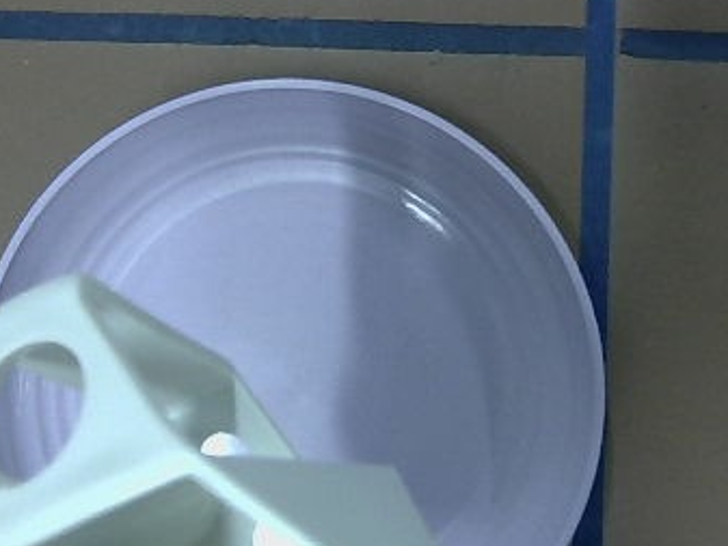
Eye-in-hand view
Roughly how much farther back than point column 171, row 406 is point column 139, row 137?
4.2 in
What is the direct line distance between point column 171, row 406 and point column 139, row 137?
5.2 in
What's the camera's distance to point column 653, row 434?
13.1 in
Estimate how far from the lens point column 430, row 443 is.
13.0 in
Please tell me the depth of point column 554, row 80 as seen from the camera.
13.3 in
Checking: how far is point column 569, row 402 from my camera right now?
12.5 in
